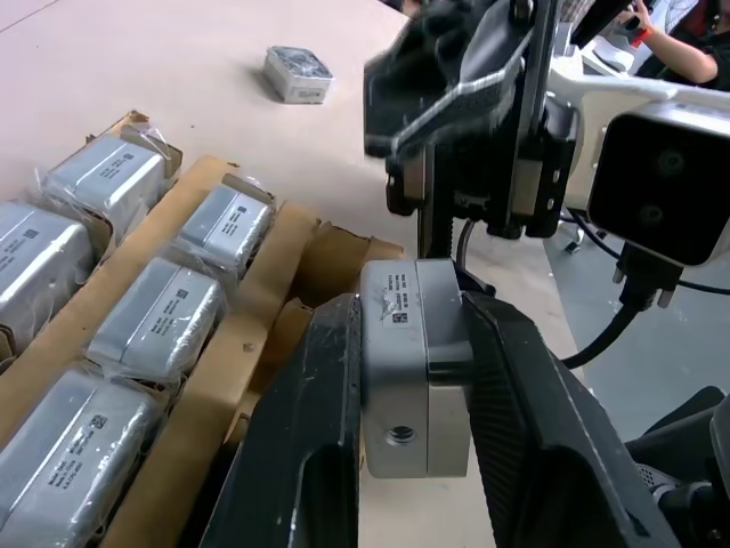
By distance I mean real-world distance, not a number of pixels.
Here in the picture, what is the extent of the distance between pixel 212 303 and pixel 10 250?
0.06 m

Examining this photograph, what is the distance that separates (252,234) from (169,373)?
2.53 inches

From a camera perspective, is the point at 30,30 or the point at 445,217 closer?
the point at 445,217

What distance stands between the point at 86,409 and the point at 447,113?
11.2 cm

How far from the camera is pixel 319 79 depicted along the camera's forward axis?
13.11 inches

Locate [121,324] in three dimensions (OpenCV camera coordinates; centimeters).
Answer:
(-7.2, 1.4, 13.1)

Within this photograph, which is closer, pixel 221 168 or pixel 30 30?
pixel 221 168

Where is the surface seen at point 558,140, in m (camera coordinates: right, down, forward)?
(0.054, -0.038, 0.127)

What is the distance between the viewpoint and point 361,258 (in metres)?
0.20

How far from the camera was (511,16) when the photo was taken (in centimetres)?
10.6

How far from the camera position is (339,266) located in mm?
201

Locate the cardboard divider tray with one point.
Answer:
[245, 341]

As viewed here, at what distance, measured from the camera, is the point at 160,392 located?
0.416 feet

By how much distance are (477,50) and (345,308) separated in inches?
2.23

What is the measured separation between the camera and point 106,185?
16.3 cm

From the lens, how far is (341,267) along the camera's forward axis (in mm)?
201

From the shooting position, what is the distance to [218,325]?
0.518 feet

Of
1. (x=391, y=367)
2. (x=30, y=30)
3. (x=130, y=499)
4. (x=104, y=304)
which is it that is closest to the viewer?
(x=391, y=367)
